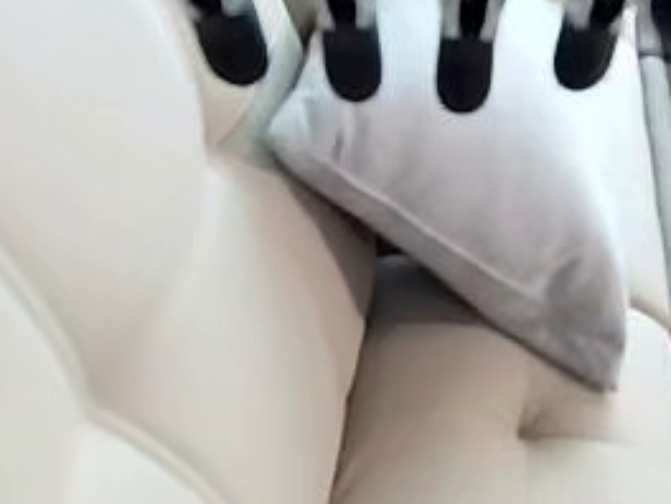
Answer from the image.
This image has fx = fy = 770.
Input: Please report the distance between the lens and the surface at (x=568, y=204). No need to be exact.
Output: Around 63 cm.
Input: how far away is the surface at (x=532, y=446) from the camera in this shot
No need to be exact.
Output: Roughly 63 cm from the viewpoint.
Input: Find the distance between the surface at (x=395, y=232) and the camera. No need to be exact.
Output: Somewhere near 58 cm.
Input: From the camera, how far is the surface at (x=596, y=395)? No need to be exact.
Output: The depth is 68 cm.
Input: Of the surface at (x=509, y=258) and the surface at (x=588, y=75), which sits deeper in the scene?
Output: The surface at (x=509, y=258).
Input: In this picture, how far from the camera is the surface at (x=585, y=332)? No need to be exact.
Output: Its depth is about 67 cm.
